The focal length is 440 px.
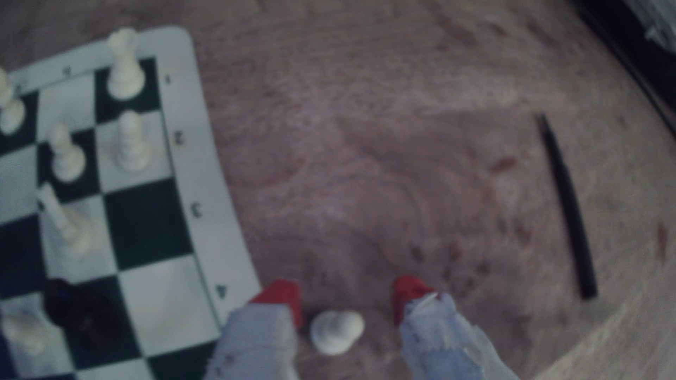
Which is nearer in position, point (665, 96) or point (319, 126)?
point (319, 126)

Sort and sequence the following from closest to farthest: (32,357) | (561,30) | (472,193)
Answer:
(32,357), (472,193), (561,30)

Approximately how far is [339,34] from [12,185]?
0.727ft

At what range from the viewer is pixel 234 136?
204 mm

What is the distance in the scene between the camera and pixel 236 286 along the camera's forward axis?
0.568ft

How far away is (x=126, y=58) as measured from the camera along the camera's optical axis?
0.557 ft

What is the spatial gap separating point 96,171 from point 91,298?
0.213 feet

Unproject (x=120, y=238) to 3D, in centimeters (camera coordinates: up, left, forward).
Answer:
(-1.7, 10.1, 16.2)

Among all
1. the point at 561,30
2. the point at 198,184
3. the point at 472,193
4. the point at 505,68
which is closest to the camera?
the point at 198,184

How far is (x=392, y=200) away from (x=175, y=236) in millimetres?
107

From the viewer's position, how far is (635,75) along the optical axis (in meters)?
0.46

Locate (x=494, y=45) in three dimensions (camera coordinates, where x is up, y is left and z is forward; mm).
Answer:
(128, -116, 324)

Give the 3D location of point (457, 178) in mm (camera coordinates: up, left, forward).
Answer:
(12, -58, 241)

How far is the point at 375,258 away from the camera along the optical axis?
201 mm

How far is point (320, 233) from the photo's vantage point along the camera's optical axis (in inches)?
7.78

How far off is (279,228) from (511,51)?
258 mm

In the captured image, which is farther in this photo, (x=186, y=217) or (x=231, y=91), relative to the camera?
(x=231, y=91)

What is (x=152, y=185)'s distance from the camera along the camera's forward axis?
0.18m

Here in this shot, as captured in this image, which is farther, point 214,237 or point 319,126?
point 319,126

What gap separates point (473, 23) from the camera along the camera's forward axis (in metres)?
0.33

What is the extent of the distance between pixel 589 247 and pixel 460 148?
0.363ft

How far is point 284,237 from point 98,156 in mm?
100

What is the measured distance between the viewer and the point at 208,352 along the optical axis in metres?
0.16
